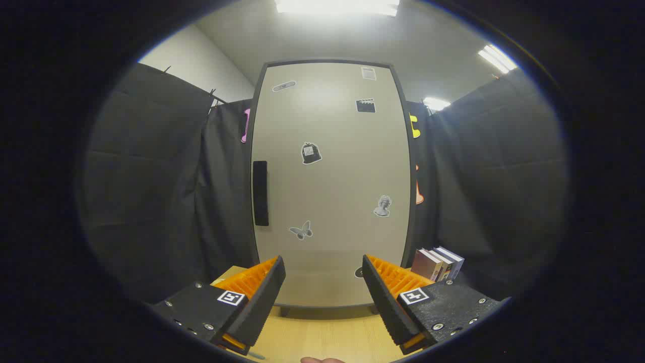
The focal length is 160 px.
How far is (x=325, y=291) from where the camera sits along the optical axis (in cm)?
33.1

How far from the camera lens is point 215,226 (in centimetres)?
95.7

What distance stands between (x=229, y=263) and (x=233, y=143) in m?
0.984

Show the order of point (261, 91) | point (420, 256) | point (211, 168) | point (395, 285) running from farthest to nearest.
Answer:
point (211, 168) > point (420, 256) > point (261, 91) > point (395, 285)

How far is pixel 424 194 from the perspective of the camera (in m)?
0.976

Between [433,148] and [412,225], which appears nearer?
[412,225]

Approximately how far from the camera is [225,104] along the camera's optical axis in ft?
3.349

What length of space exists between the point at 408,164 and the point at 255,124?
35.2 centimetres

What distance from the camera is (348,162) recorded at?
12.84 inches

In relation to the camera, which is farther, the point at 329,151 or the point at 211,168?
the point at 211,168

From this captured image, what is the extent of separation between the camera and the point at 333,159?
325 mm

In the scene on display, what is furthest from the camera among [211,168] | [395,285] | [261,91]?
[211,168]

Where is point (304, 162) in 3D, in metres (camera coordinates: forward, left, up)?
(0.324, 0.044, 0.059)

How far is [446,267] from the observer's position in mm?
330

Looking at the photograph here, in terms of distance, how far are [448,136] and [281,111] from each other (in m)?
1.091

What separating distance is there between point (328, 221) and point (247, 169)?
0.210 meters

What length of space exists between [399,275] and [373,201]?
239mm

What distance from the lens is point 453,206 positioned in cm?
84.2

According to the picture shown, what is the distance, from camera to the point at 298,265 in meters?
0.326

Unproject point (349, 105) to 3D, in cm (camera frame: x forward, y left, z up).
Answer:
(32.0, -5.0, 21.0)

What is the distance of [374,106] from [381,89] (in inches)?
2.64

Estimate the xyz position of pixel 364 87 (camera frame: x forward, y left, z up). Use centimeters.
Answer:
(31.8, -8.9, 27.6)

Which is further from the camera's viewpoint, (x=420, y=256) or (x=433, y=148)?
(x=433, y=148)
